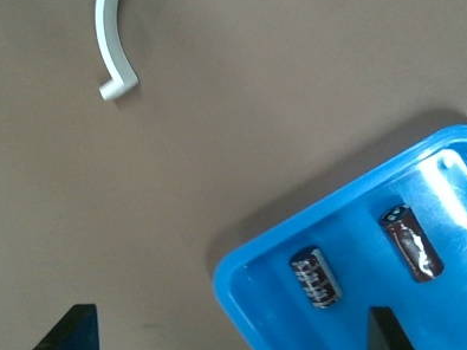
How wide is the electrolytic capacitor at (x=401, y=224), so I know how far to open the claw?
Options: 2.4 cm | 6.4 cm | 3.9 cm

2.4 cm

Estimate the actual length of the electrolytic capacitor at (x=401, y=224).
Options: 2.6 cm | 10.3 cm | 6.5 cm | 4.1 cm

6.5 cm

